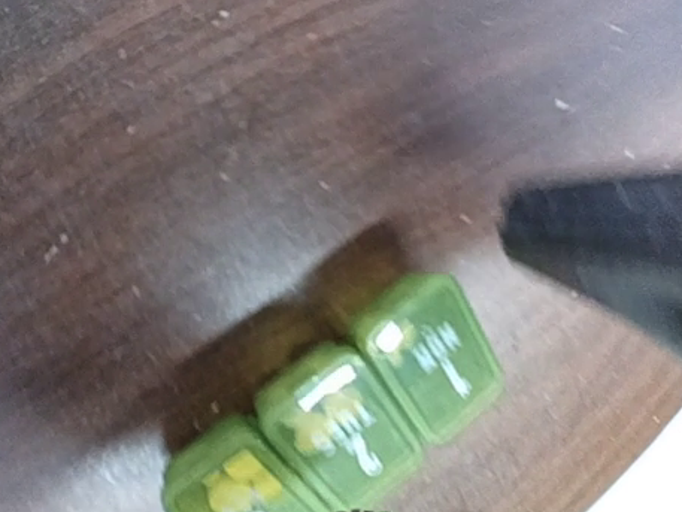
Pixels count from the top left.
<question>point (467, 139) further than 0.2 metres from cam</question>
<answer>no</answer>
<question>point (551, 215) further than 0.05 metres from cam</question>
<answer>yes</answer>
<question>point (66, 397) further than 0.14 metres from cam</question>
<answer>no</answer>
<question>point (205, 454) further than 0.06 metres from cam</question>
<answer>yes</answer>
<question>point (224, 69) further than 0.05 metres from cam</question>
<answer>yes</answer>
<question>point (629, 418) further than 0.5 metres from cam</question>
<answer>no</answer>
